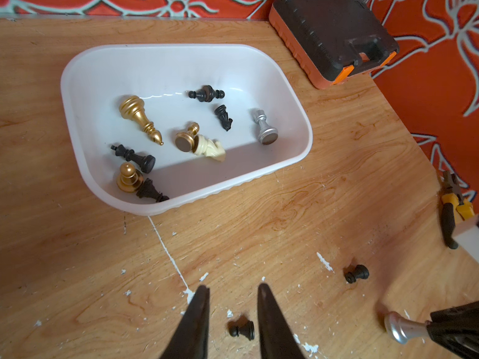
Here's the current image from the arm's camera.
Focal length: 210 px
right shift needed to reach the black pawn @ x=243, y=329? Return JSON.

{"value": true}

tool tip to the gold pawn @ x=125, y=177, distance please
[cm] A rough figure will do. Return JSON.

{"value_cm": 16}

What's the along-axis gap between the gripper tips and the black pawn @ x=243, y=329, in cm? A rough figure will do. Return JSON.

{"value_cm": 6}

